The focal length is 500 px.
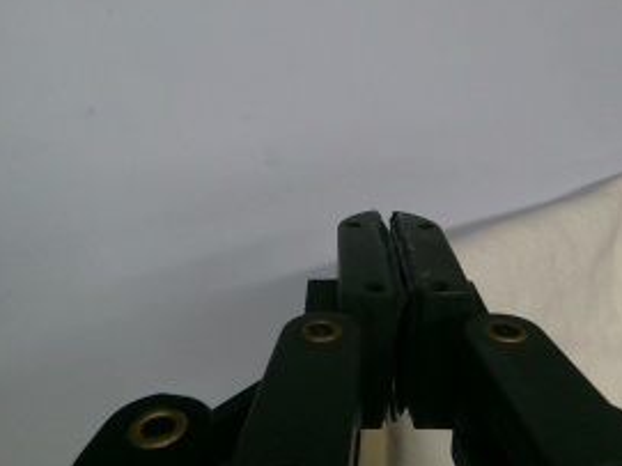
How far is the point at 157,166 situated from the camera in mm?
174

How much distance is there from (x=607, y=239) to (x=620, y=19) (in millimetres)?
156

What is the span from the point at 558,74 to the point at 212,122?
17.1 cm

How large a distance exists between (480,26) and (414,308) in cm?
20.7

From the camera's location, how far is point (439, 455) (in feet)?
0.477

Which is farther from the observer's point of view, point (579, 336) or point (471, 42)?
point (471, 42)

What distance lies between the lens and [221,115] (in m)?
0.188

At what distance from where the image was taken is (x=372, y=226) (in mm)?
114

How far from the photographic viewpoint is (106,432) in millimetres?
60

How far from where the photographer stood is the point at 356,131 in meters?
0.197

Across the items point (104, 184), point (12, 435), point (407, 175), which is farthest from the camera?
point (407, 175)

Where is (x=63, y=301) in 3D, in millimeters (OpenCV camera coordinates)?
(-71, 20, 148)

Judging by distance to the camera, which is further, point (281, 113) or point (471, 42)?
point (471, 42)

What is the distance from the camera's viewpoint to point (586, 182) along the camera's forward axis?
0.211m

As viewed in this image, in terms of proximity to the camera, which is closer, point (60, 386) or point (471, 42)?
point (60, 386)

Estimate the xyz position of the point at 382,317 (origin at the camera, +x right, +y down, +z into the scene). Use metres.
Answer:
(0.012, 0.014, 0.082)

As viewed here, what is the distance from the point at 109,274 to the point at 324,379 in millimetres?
109

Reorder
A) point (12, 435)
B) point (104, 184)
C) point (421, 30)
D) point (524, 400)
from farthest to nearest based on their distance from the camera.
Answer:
point (421, 30) → point (104, 184) → point (12, 435) → point (524, 400)

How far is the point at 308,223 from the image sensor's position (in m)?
0.175

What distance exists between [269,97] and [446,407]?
14.6 cm

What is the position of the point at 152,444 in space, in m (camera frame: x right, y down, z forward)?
(-0.018, 0.024, 0.058)

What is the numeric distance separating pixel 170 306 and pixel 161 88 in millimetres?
84

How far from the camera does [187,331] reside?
0.151 meters
